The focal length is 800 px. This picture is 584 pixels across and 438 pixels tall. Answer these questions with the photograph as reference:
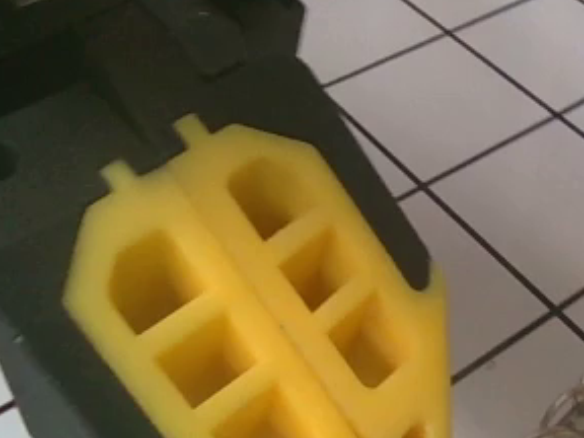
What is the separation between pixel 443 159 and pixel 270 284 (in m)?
0.340

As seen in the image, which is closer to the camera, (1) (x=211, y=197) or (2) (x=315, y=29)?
(1) (x=211, y=197)

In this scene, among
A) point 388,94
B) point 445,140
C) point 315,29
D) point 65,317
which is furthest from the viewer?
point 315,29

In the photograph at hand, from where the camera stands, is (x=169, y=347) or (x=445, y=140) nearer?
(x=169, y=347)

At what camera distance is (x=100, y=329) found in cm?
9.5

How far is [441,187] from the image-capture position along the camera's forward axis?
0.416m

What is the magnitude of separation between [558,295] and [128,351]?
305 mm

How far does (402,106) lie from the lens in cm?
46.2

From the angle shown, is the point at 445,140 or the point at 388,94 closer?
the point at 445,140

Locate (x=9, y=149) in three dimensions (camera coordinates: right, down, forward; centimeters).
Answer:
(-3.4, -0.8, 10.2)

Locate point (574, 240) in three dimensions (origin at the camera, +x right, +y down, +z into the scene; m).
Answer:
(0.141, 0.011, 0.384)

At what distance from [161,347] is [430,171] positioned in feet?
1.126

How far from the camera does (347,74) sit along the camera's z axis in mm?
486

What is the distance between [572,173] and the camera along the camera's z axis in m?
0.416

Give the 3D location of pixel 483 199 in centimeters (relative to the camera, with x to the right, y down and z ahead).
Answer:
(10.0, -1.0, 40.8)

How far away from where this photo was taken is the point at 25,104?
0.361 ft

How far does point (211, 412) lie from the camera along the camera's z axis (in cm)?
9.6

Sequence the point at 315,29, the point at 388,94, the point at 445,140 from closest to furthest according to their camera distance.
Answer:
1. the point at 445,140
2. the point at 388,94
3. the point at 315,29

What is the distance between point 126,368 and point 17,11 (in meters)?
0.049

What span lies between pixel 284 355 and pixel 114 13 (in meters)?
0.051

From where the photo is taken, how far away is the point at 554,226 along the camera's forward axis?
39.2cm

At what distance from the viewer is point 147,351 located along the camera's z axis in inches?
3.77

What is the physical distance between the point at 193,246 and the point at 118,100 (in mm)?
21
